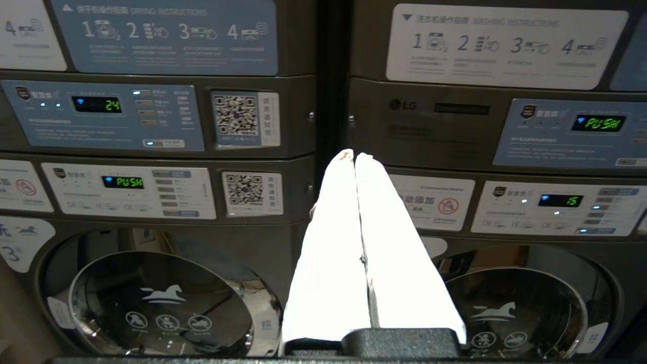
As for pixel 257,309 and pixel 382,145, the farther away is pixel 257,309.
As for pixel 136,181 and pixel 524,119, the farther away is pixel 136,181.
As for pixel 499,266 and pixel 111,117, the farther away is pixel 499,266.
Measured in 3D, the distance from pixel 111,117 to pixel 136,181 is 0.113 m.
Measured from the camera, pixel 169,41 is 0.442 m away.
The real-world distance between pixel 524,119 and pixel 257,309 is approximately 0.625 m.
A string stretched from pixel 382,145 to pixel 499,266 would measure 0.353 m.
